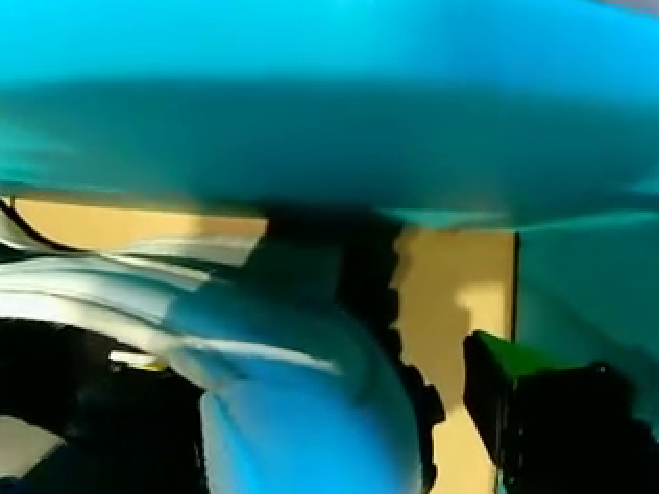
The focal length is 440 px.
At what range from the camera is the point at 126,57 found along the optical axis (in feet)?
0.095

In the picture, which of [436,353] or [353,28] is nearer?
[353,28]

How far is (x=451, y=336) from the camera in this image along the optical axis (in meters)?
0.160

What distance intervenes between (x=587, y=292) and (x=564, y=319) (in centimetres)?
1.6

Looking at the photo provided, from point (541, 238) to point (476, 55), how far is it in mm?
126

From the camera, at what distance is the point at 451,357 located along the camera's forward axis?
0.524 feet

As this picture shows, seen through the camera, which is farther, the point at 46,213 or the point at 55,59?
the point at 46,213

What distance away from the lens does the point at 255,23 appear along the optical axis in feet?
0.090

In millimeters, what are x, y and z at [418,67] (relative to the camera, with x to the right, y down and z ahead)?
(6, -12, 28)

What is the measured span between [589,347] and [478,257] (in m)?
0.061

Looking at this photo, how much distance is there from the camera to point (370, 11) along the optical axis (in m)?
0.027

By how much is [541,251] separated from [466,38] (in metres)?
0.129

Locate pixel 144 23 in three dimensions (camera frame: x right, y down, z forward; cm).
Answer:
(-1.4, -1.6, 2.8)

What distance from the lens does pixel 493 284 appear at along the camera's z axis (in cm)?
15.9

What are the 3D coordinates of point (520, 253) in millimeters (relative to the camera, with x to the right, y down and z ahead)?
(71, 4, 156)

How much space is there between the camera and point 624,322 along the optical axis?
0.291 feet

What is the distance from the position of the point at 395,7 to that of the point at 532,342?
142mm

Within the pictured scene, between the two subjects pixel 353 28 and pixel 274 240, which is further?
pixel 274 240

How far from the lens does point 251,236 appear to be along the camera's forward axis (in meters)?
0.155

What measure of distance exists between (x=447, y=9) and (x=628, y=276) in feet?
0.298

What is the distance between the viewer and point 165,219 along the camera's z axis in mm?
158
